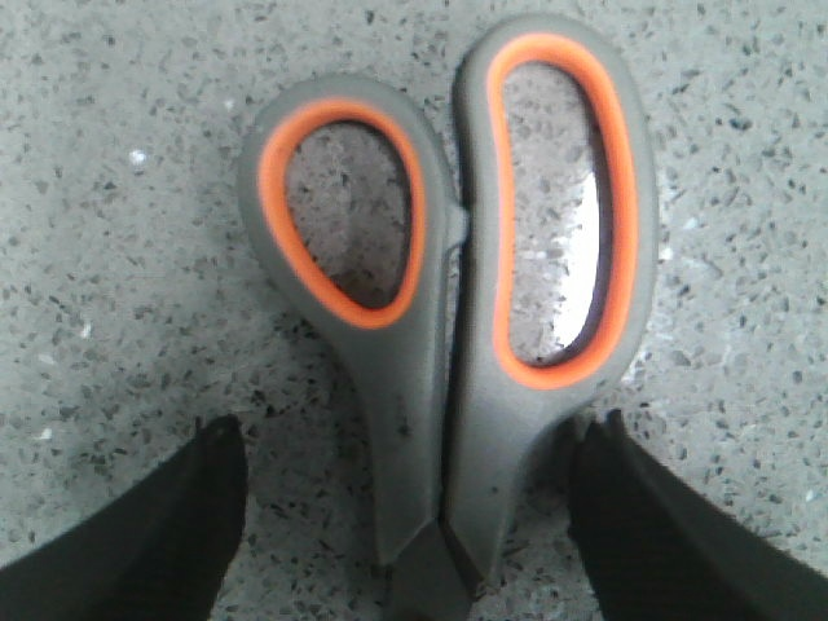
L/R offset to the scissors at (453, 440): 8 mm to the right
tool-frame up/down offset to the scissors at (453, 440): 2 mm up
